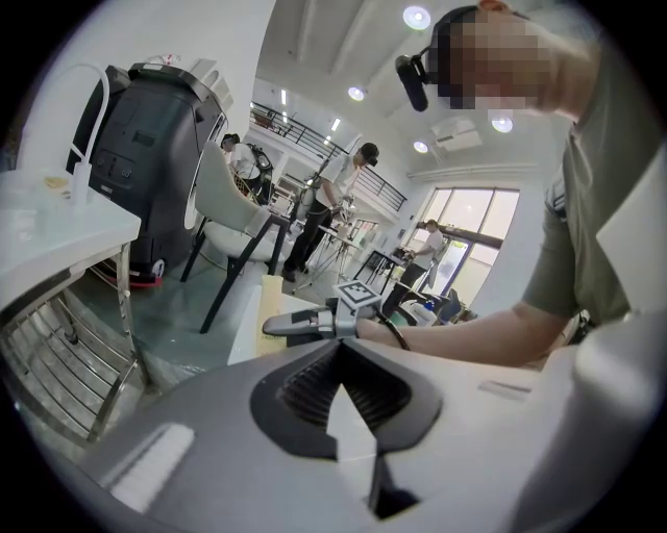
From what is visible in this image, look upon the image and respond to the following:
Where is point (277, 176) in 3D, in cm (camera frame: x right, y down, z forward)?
(-199.3, -304.6, 462.0)

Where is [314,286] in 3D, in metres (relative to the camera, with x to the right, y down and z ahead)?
(-0.274, 0.227, 1.818)

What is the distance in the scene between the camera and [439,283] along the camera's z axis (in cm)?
404.7

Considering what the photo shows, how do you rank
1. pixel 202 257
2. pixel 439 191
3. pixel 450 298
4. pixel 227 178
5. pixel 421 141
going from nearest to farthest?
pixel 227 178 < pixel 202 257 < pixel 450 298 < pixel 421 141 < pixel 439 191

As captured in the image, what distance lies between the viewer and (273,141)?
13.549 feet

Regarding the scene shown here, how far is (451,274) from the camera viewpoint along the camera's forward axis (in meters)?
3.807

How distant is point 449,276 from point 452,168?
11.356ft

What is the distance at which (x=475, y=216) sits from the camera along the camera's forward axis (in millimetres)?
3543

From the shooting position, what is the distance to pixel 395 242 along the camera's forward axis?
581.1cm

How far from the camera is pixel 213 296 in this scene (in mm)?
823

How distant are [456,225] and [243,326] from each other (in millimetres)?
5570

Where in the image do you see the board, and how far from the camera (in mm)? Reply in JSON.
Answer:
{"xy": [271, 293], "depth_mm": 300}

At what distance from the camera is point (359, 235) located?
618.3 cm

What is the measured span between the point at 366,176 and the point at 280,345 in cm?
633.7

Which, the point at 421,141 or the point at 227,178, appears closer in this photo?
the point at 227,178

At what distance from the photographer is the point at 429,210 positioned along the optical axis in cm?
516.8

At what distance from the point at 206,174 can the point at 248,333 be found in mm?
552

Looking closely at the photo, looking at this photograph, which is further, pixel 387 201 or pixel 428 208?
pixel 387 201
